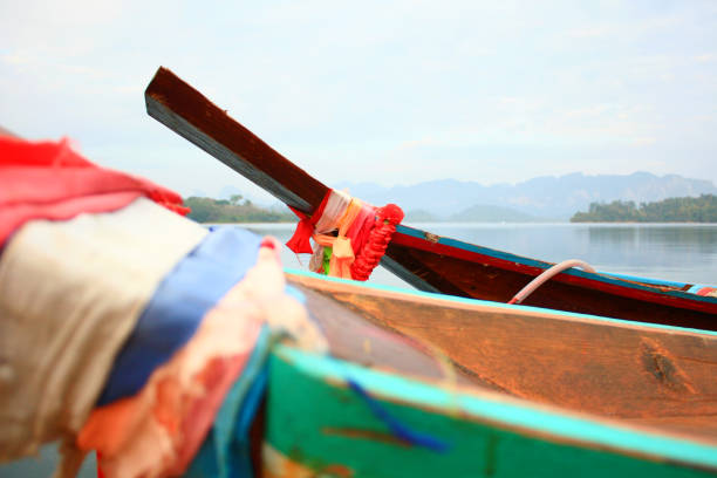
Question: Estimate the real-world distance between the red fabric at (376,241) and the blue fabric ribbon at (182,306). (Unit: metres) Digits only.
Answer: 1.11

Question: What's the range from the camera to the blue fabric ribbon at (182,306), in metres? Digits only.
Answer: 0.74

